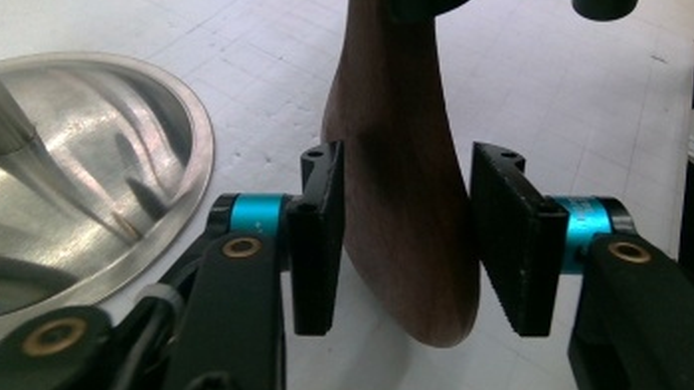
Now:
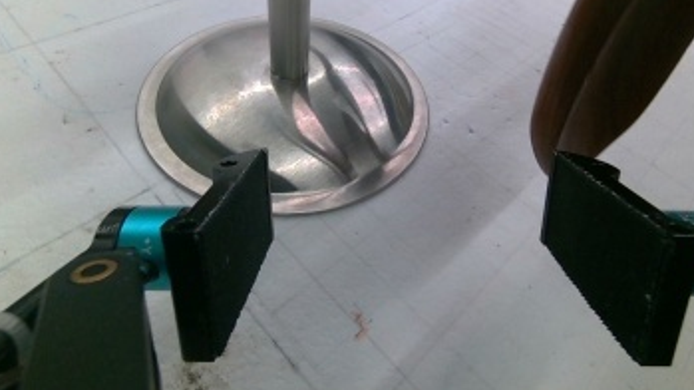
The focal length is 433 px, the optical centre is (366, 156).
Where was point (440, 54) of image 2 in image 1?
[235, 68]
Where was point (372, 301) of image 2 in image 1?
out of view
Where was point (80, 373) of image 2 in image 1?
on the gripper
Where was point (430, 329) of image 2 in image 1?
out of view
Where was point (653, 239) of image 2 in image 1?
on the gripper
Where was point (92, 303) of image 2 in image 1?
on the gripper
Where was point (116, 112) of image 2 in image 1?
out of view
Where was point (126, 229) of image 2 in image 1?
on the gripper
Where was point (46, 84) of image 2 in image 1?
out of view
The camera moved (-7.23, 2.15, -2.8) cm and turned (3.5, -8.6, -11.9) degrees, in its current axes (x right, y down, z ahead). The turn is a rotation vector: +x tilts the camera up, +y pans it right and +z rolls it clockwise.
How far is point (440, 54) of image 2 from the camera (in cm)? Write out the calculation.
In image 1: (235, 68)
Lens distortion: small
Without the rotation = (235, 68) rotated by (-3.5, 8.6, 11.9) degrees = (321, 80)
Parallax in x = 321 - 440 = -119 px
Pixels from centre = 321 - 366 = -45 px
Depth = (focal length * move right - pixels from centre * move ahead) / parallax = (433 * (-7.23) - (-45) * (-2.8)) / (-119) = (-3130.59 - 126) / (-119) = -3256.59 / (-119) = 27.4 cm
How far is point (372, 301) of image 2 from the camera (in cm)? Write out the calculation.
In image 1: out of view, so can't triangulate
Depth: about 16.5 cm
